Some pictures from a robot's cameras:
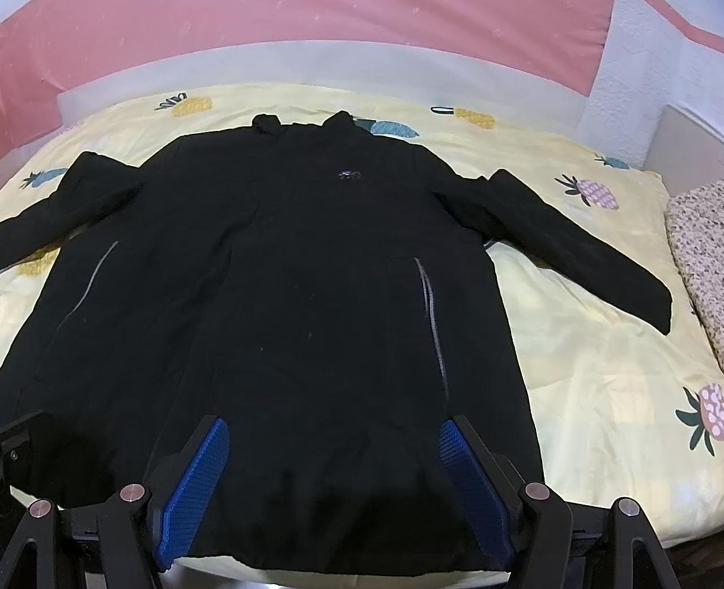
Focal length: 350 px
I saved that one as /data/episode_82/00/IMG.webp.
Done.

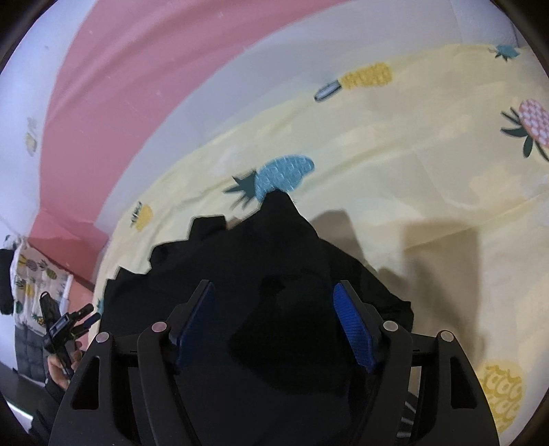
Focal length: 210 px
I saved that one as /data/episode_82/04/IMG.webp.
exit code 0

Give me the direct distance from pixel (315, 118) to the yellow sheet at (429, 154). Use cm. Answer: 21
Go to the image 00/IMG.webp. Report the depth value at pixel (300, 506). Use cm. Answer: 18
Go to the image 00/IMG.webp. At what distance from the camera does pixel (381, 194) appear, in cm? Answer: 44
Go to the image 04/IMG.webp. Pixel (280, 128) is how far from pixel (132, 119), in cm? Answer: 43
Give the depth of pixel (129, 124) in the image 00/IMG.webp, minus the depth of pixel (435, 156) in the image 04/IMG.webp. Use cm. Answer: 49
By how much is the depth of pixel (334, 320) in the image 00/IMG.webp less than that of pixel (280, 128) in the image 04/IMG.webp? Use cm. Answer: 10
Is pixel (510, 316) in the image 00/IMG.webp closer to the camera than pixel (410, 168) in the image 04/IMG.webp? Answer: No.
